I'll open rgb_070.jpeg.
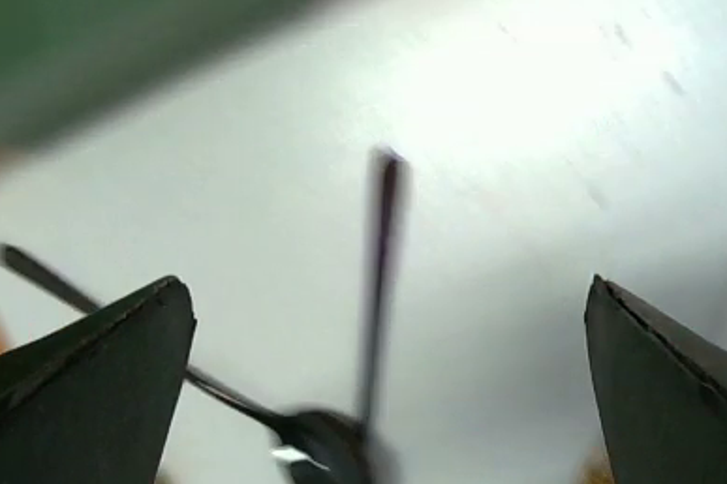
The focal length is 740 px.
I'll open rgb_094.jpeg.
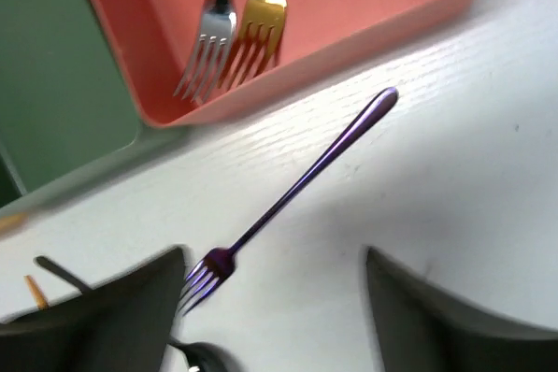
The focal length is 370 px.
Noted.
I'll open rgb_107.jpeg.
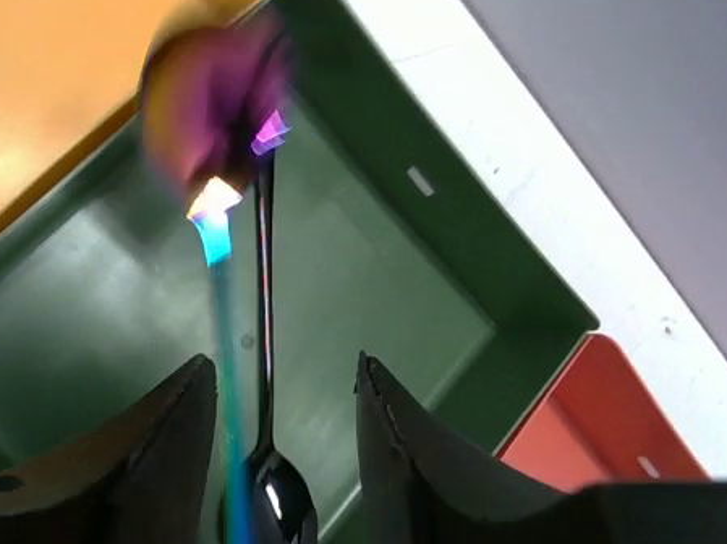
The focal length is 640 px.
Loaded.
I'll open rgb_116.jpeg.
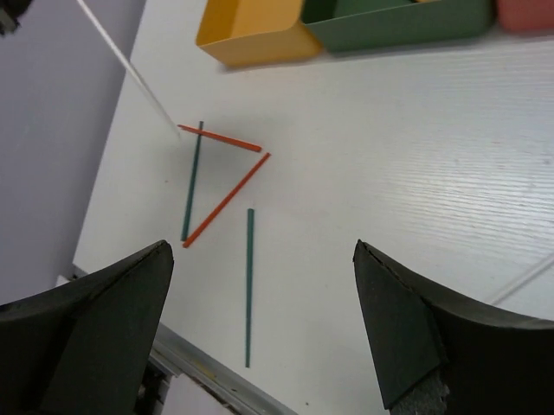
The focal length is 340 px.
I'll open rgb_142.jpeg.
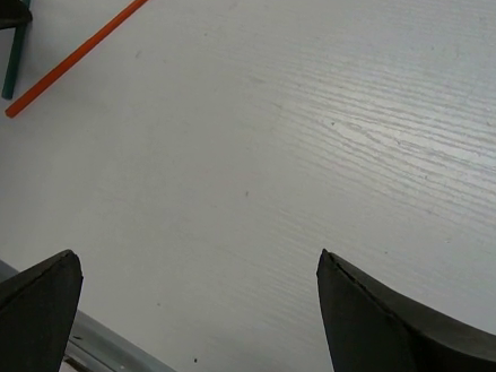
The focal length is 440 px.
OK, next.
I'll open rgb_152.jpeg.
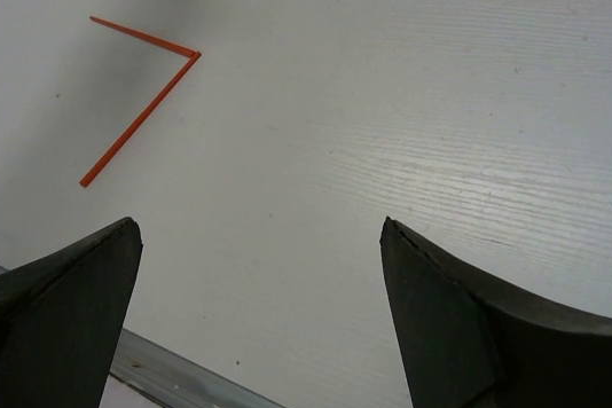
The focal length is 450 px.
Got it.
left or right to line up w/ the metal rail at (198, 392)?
Left
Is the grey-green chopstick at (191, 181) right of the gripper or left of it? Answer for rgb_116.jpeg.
Left
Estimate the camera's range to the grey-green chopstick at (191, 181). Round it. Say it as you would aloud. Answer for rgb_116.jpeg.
Fifty-two centimetres
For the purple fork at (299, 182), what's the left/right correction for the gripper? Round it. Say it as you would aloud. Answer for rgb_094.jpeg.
One centimetre to the right
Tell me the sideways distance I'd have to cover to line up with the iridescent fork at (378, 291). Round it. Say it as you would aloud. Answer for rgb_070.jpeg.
One centimetre to the left
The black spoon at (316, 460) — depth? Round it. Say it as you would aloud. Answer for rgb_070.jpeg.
Twenty-nine centimetres
